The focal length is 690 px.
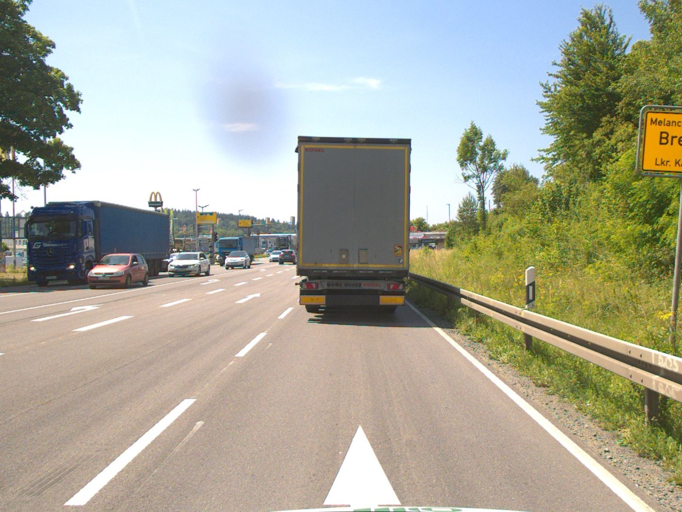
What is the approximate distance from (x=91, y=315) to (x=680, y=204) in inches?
522

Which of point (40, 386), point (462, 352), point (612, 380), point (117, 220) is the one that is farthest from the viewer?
point (117, 220)

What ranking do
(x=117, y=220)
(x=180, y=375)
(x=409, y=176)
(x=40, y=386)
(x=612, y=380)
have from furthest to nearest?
(x=117, y=220) → (x=409, y=176) → (x=180, y=375) → (x=40, y=386) → (x=612, y=380)

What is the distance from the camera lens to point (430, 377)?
8617mm

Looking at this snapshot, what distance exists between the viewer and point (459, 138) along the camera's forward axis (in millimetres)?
47562

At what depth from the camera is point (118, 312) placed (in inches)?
700

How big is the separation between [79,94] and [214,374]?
106 feet

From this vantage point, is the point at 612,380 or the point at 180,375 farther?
the point at 180,375

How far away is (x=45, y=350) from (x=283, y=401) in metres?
5.39

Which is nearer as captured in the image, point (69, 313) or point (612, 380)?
point (612, 380)

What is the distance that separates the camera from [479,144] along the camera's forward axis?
46.8 metres

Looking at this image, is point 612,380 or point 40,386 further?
point 40,386

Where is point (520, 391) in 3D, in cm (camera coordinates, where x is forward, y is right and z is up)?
(773, 204, -146)

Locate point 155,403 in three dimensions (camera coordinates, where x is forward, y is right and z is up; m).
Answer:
(7.05, -1.87, -1.42)

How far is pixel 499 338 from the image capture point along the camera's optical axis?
427 inches

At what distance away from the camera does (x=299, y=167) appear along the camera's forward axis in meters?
14.9

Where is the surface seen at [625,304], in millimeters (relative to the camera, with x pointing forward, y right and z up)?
(13600, 5714, -926)

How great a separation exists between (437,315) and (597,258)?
22.3 feet

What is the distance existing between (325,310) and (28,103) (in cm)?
2131

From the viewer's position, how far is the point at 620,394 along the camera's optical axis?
6.27 m

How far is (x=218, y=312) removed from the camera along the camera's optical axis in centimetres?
1778

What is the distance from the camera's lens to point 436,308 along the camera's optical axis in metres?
19.3

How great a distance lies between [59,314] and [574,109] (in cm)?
2848
